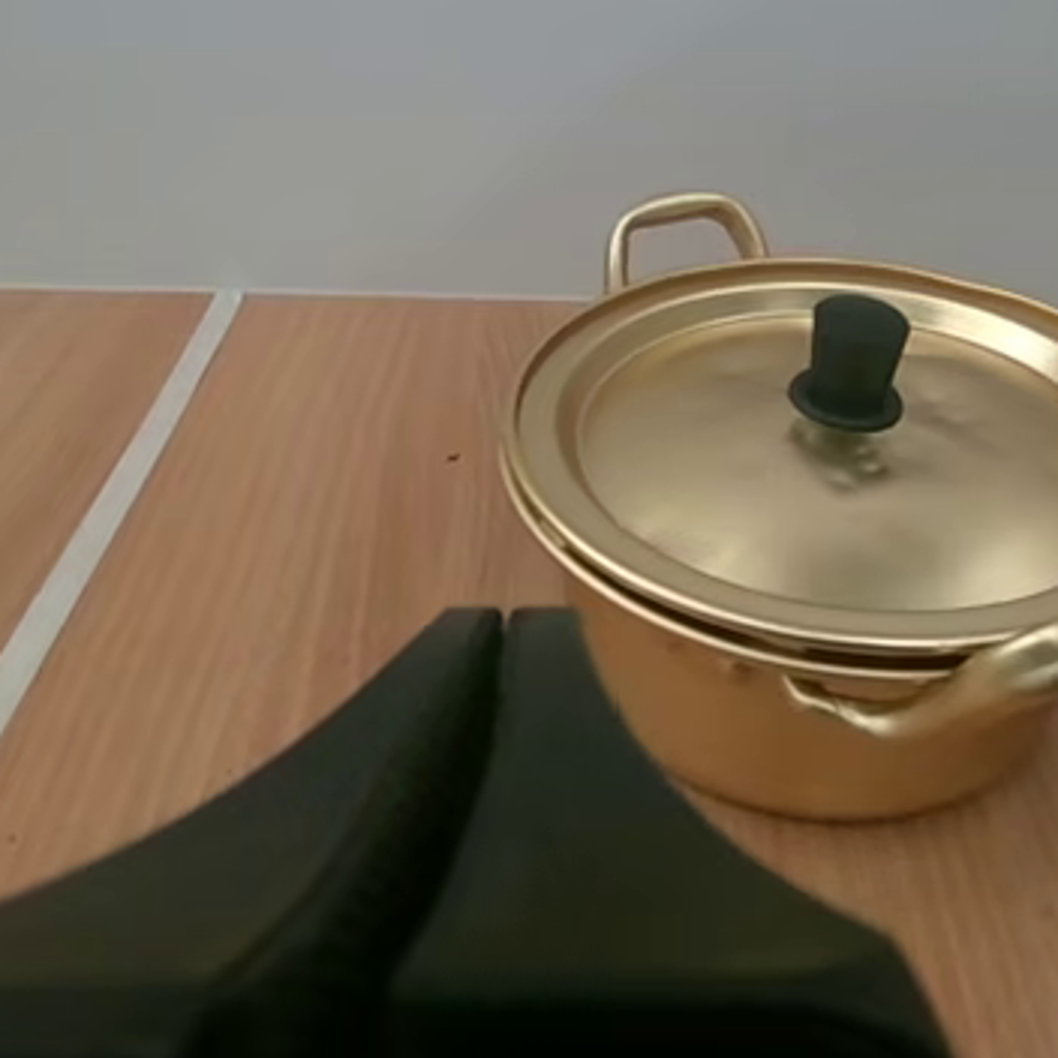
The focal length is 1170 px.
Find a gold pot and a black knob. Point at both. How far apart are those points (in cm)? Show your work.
Gold pot: pixel (858, 569), depth ≈ 24.2 cm
Black knob: pixel (849, 356), depth ≈ 27.2 cm
Difference in the image plane ≈ 4.5 cm
Depth difference = 27.2 - 24.2 = 3.0 cm
Straight-line distance = √(difference in the image plane² + depth difference²) = √(4.5² + 3.0²) = 5.4 cm
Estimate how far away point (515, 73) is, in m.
0.45
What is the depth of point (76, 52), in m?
0.44
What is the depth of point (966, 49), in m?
0.45
